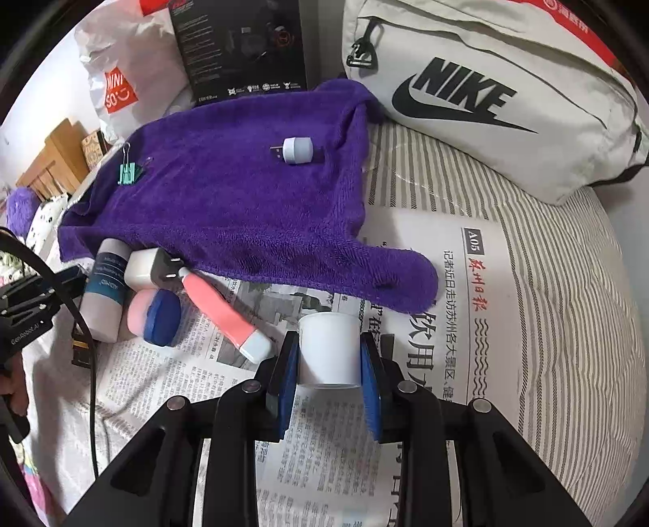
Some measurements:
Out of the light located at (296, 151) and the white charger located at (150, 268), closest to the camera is the white charger.
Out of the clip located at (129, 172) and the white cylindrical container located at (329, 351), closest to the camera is the white cylindrical container.
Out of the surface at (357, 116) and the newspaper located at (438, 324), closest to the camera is the newspaper located at (438, 324).
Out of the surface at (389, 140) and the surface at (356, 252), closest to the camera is the surface at (356, 252).
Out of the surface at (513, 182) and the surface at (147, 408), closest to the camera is the surface at (147, 408).
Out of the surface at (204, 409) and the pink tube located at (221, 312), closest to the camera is the surface at (204, 409).
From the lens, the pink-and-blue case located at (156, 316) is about 4.8 in away.
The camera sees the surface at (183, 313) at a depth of 5.6 in.
